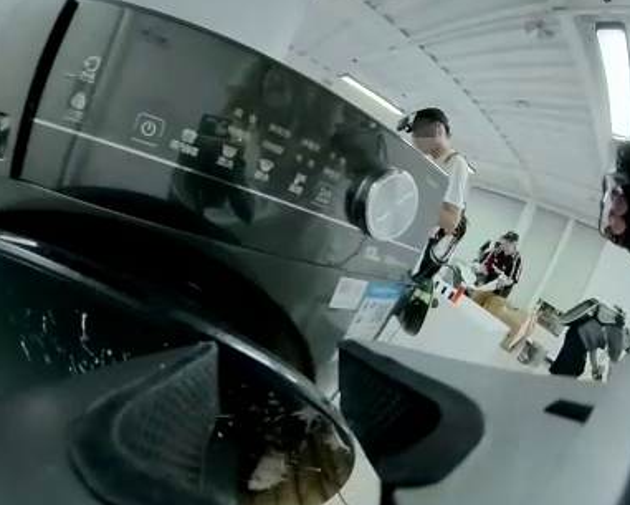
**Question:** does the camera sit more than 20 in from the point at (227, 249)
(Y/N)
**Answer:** N

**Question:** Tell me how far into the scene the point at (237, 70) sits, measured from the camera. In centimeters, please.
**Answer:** The depth is 13.5 cm.

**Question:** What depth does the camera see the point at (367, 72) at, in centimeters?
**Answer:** The depth is 332.3 cm.

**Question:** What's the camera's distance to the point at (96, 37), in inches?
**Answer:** Approximately 3.4 in.

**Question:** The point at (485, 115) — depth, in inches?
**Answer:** I'd say 124.7 in.

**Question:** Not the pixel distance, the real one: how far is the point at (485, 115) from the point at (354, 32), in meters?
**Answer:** It's about 2.335 m.

